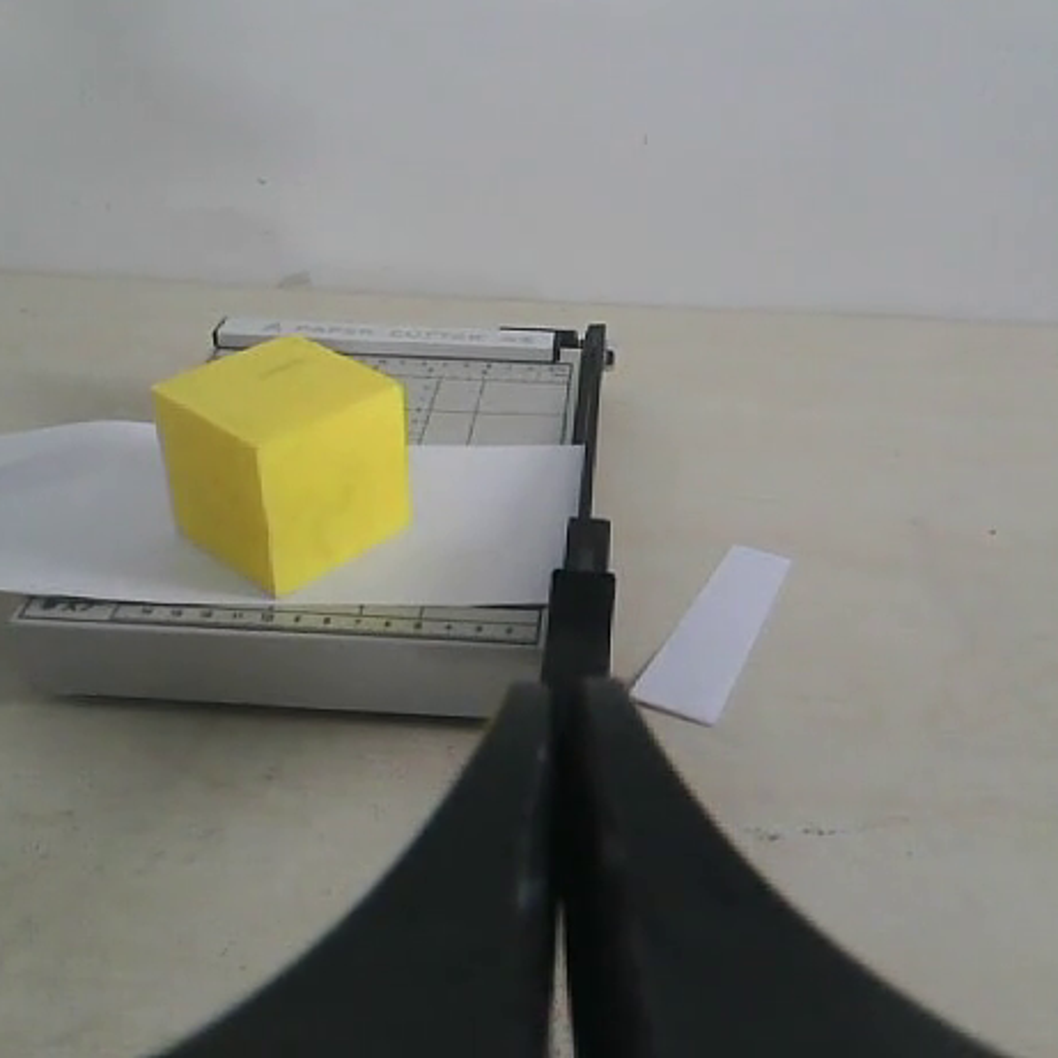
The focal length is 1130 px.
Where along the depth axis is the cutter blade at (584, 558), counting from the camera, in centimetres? 35.7 centimetres
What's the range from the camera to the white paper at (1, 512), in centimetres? 42.1 centimetres
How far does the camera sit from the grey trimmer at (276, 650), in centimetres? 37.3 centimetres
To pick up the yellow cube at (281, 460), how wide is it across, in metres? 0.087 metres
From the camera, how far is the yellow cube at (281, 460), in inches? 14.2 inches
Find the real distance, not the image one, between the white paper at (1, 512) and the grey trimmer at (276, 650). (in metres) 0.130 metres
